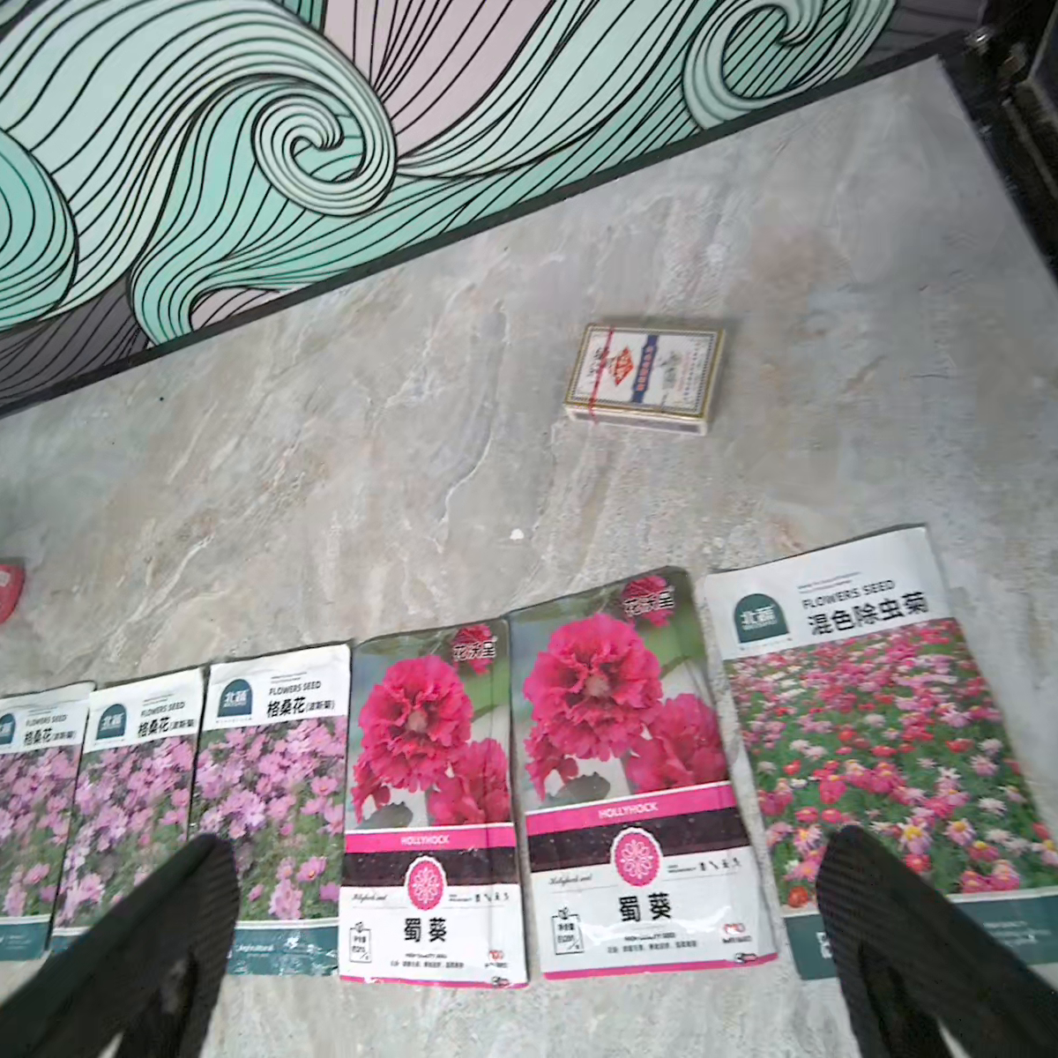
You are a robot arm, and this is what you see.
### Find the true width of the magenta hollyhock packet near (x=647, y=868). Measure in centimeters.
10.8

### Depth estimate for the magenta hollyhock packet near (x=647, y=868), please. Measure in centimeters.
29.2

